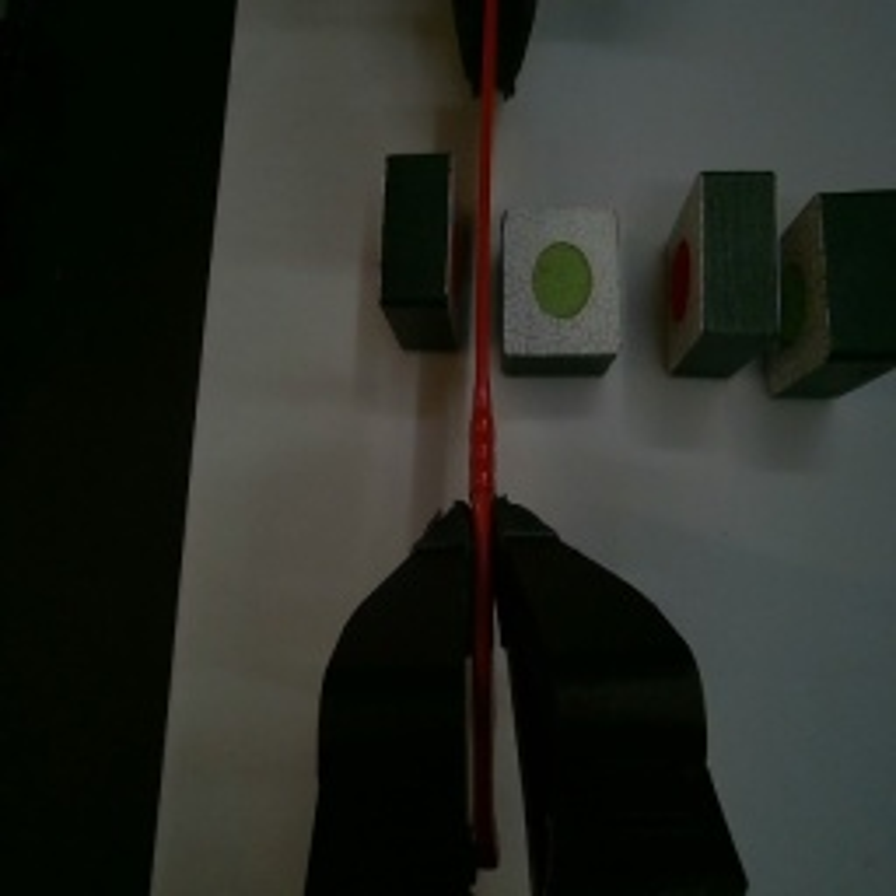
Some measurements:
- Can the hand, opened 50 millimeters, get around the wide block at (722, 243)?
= Yes.
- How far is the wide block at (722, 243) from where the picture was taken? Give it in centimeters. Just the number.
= 12.6
